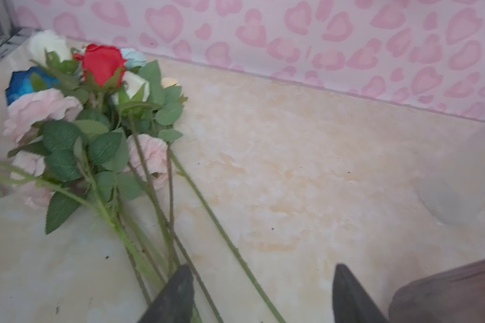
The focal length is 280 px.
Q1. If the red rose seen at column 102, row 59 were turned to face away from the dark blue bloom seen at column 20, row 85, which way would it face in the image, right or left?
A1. Right

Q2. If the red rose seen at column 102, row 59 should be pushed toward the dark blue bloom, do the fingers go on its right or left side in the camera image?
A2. Right

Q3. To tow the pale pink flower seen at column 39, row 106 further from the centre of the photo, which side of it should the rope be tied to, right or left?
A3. Left

